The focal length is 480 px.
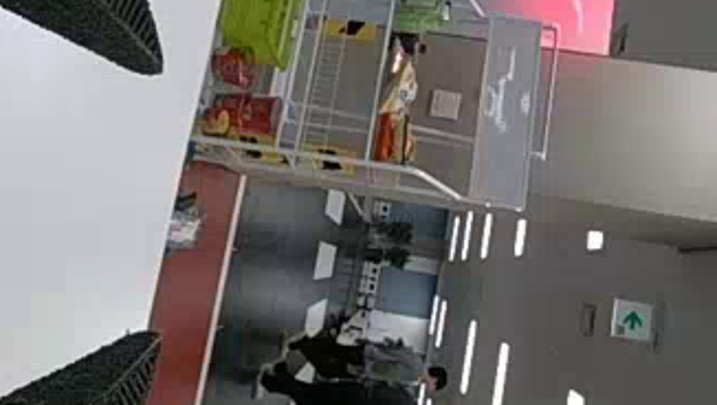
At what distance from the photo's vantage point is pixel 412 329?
9.21 meters

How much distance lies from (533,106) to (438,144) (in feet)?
1.80

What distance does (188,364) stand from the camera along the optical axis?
280.2 centimetres

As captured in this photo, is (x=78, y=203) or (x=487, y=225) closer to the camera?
(x=78, y=203)

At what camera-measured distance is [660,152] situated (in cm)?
207.9

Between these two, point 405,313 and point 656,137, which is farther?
point 405,313

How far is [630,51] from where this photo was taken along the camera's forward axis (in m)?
3.93

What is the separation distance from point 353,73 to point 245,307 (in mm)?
2204

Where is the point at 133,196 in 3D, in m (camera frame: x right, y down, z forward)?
(-0.205, -0.005, 0.431)

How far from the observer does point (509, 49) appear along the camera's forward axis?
1.73m

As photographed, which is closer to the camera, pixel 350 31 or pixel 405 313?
pixel 350 31

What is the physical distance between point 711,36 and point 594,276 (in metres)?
1.96

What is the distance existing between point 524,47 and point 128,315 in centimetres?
166.1

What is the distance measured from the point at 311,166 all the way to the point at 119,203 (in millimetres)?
1858

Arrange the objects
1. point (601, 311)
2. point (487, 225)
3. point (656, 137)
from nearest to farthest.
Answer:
1. point (656, 137)
2. point (601, 311)
3. point (487, 225)

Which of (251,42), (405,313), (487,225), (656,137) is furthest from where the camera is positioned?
(405,313)

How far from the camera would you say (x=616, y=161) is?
2084 millimetres

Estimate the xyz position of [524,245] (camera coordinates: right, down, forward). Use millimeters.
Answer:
(2144, 556, 6162)

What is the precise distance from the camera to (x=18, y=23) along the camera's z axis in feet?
0.92

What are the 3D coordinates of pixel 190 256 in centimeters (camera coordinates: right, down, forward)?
(-91.7, 29.4, 258.6)

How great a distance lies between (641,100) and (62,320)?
2.37 m

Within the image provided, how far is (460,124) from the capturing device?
7.085 ft

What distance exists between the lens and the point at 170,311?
2.46 metres
